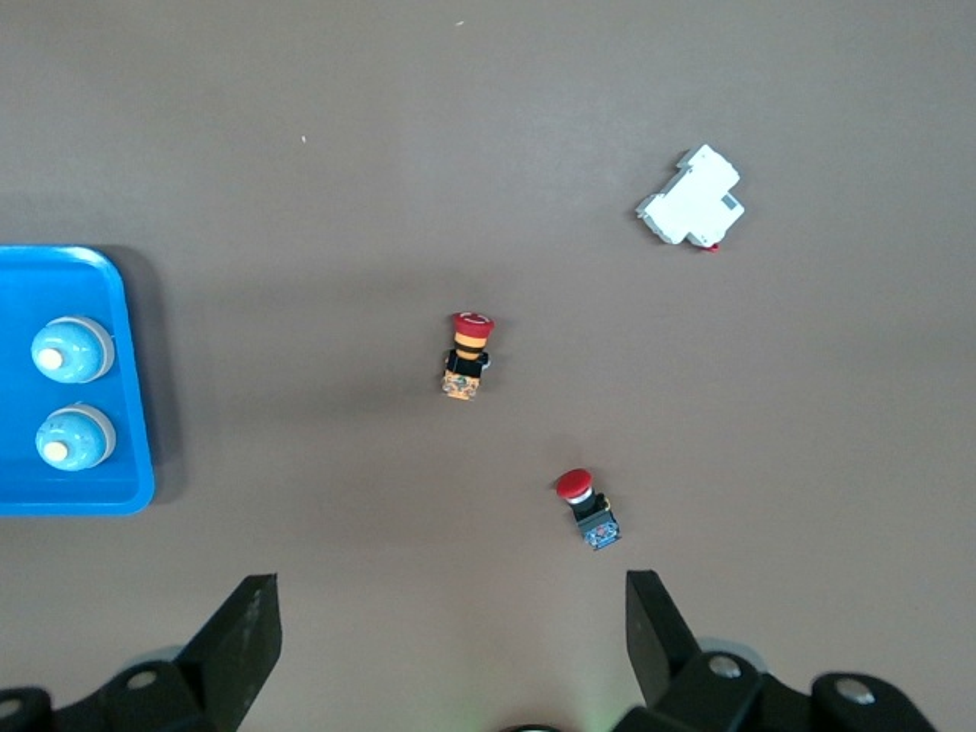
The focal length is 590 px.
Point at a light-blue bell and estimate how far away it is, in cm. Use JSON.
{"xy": [72, 351], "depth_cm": 53.2}
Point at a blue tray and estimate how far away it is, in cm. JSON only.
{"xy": [49, 282], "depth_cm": 55.0}
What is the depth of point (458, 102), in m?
0.51
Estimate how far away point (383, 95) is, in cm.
51.2
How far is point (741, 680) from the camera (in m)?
0.10
